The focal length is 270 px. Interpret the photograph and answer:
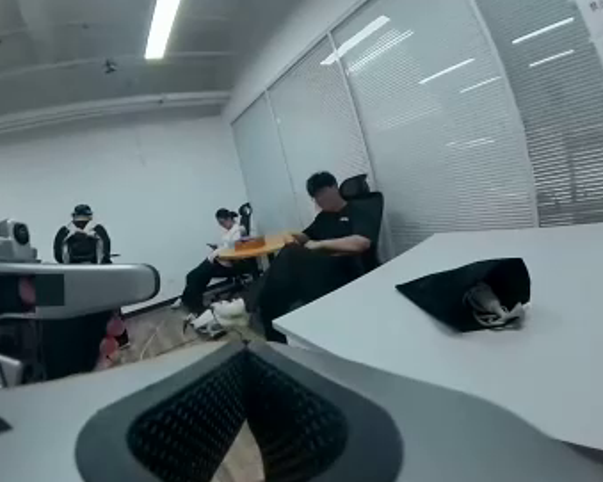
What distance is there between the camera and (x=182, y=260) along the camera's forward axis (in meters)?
3.163

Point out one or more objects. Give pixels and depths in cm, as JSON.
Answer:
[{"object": "bag", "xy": [472, 292], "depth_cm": 54.0}]

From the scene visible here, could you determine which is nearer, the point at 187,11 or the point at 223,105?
the point at 187,11

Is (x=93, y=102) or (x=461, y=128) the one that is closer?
(x=461, y=128)

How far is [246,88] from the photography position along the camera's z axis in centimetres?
286.6

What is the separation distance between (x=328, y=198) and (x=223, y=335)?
4.603 ft

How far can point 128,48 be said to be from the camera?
2400mm

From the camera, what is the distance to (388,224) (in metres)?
2.008

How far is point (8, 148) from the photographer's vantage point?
191.2 centimetres

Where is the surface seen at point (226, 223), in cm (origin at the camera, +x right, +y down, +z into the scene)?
(-81.2, -19.0, 285.3)

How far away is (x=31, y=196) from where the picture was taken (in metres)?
2.123

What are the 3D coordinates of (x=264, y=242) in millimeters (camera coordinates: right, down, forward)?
(-292, 16, 2110)

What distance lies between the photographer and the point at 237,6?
2303mm

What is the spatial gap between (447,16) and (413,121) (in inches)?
25.84

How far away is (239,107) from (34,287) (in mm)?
3519

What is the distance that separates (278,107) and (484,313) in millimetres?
2594

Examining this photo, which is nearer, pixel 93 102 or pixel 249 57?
pixel 93 102

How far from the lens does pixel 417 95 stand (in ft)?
4.931
